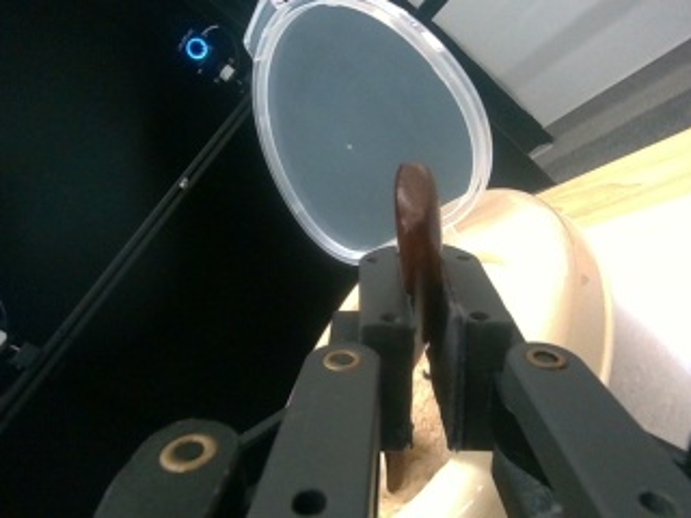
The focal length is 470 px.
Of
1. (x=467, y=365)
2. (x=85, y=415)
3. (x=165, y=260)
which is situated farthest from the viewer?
(x=165, y=260)

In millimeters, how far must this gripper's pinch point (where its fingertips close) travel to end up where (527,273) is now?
74

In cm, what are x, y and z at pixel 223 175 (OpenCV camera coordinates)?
(-32.8, -22.6, 129.4)

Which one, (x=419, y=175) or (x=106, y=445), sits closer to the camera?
(x=419, y=175)

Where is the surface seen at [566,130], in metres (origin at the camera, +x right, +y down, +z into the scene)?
(0.941, -0.546, 1.934)

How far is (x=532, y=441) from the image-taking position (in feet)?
0.20

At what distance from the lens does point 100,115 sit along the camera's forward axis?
3.873 ft

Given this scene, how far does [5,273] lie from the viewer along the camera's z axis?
3.440 feet

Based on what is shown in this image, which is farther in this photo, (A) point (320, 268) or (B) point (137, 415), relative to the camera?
(A) point (320, 268)

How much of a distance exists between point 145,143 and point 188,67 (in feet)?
0.84

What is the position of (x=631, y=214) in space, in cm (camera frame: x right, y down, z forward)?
(22.1, -3.4, 34.8)

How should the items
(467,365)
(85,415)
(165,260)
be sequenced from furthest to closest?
(165,260), (85,415), (467,365)

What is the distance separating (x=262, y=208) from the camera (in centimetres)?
132.7

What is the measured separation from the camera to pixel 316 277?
137.1cm

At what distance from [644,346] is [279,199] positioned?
4.053ft

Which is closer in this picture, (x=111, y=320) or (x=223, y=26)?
(x=111, y=320)

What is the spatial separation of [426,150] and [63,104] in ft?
3.98

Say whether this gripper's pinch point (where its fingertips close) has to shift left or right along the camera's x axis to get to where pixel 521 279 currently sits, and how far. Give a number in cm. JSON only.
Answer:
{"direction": "right", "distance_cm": 4.9}

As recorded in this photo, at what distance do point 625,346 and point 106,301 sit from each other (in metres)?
1.16

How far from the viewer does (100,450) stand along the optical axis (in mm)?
1079

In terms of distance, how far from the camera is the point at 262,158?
134.9cm

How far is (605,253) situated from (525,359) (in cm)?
32.9

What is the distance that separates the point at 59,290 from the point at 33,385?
208mm

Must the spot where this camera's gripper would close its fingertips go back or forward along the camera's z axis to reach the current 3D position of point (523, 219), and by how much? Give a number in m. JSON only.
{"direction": "forward", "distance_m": 0.073}

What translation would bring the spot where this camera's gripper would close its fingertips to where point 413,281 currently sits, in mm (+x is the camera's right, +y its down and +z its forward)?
(-2, -2, -20)

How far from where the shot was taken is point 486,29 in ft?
5.60

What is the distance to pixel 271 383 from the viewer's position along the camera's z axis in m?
1.27
